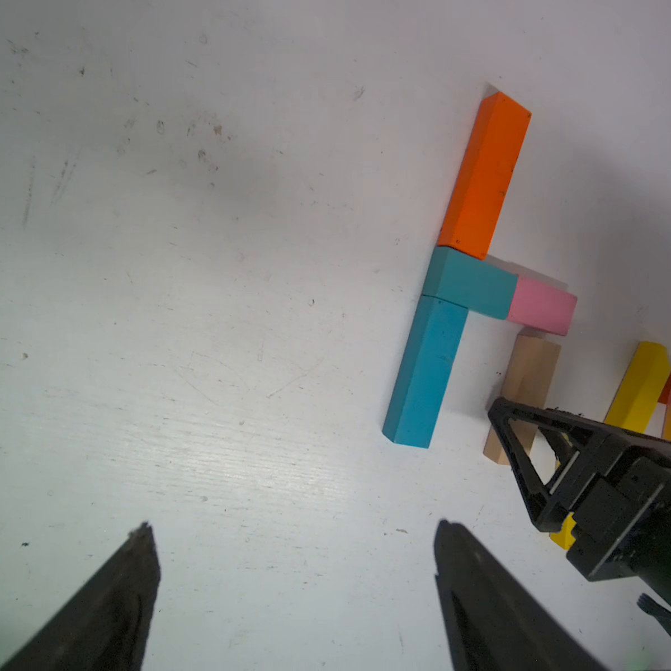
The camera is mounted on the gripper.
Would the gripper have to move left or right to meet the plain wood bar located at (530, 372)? Right
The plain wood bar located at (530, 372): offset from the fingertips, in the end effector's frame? Right: 160 mm, then down: 56 mm, then forward: 162 mm
